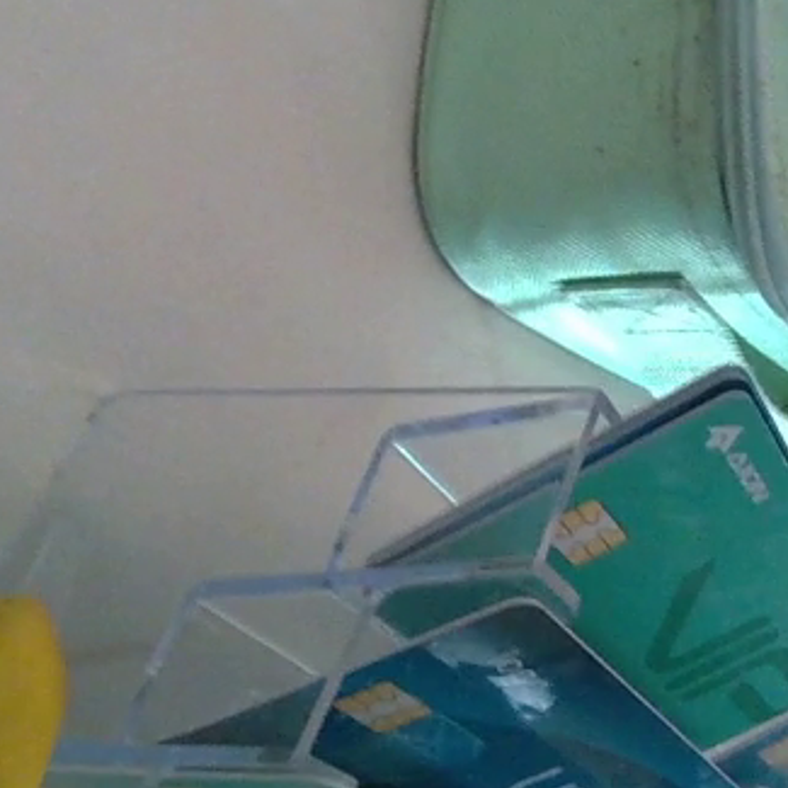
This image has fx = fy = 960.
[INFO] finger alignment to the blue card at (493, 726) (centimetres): left by 0.5 and down by 3.6
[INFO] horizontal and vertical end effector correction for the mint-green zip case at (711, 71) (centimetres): right by 3.8 and up by 2.6
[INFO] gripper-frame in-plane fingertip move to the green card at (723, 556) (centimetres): right by 2.7 and down by 2.1
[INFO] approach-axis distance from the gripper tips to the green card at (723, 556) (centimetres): 3.6
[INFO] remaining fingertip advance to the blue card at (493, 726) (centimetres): 2.0
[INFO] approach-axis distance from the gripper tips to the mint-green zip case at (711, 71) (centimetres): 13.1
